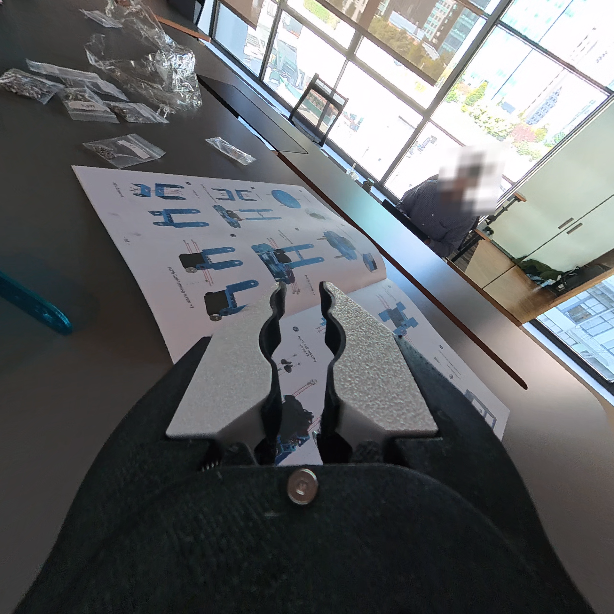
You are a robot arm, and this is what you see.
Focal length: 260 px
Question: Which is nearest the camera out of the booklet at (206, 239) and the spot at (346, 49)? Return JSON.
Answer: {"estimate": "booklet at (206, 239)"}

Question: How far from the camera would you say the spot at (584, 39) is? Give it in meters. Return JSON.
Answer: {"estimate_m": 2.07}

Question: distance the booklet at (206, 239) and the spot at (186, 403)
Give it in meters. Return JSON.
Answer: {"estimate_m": 0.19}

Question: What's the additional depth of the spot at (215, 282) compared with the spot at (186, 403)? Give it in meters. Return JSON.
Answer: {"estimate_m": 0.13}

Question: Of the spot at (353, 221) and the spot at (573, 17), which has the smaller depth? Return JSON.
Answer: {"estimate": "spot at (353, 221)"}

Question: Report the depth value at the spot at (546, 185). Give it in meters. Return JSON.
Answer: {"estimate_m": 2.61}

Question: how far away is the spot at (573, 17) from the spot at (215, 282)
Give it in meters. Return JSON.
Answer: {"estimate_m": 3.67}

